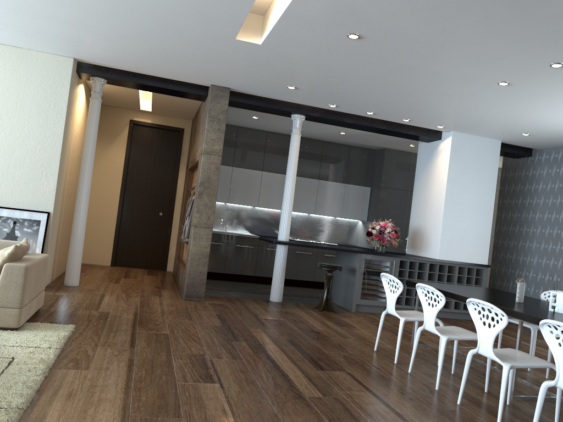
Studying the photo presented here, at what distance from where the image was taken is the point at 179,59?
19.1 ft

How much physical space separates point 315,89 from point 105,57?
2676 millimetres

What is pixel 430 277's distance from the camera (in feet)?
26.1

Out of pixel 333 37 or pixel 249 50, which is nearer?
pixel 333 37

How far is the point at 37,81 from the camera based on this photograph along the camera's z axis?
20.2ft

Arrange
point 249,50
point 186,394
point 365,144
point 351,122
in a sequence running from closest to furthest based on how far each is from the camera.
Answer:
point 186,394 → point 249,50 → point 351,122 → point 365,144

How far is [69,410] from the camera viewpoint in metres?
2.78

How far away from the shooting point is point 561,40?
13.3ft

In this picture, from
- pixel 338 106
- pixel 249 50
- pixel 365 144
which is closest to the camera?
pixel 249 50

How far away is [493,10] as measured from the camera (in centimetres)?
367

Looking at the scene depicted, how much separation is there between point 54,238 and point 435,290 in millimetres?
4983

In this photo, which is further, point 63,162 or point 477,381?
point 63,162

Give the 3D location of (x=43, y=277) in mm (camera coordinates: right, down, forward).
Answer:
(-2388, 664, 4884)

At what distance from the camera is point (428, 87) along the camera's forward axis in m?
5.71

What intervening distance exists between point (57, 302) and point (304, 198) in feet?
18.0

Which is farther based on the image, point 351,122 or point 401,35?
point 351,122

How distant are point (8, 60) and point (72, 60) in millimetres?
746

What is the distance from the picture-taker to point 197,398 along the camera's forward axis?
3.20m

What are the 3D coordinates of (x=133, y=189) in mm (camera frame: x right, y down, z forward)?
(-2839, -418, 9376)

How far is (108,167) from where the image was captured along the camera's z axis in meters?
9.16

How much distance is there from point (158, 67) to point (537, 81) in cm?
444

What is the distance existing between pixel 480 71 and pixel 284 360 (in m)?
3.47

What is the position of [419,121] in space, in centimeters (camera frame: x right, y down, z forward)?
(210, -136, 743)
